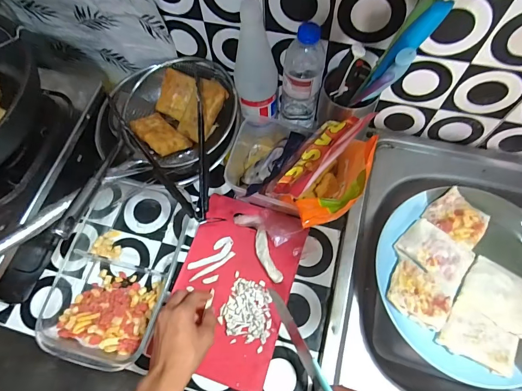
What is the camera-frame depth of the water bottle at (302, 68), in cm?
51.8
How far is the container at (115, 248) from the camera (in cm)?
53.8
